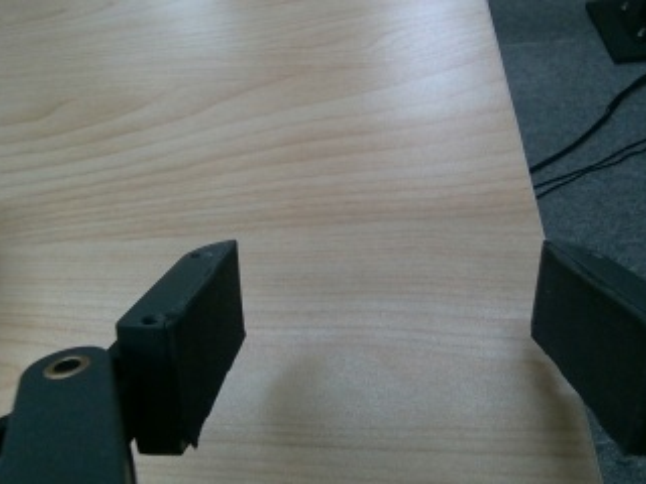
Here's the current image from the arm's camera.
Compute the depth of point (594, 91) in camera coordinates. No need to be exact. Spell it out. One hundred seven centimetres.
Which one is less deep in the scene, point (227, 343) or point (533, 77)? Point (227, 343).
How much distance separates the camera from point (217, 176)? No need to be exact. Spell it out. Seventeen centimetres.
Nearer to camera: point (644, 51), or point (376, 128)? Point (376, 128).
Camera-to-point (542, 59) range? No need to be exact. Spell it out. One hundred seventeen centimetres.
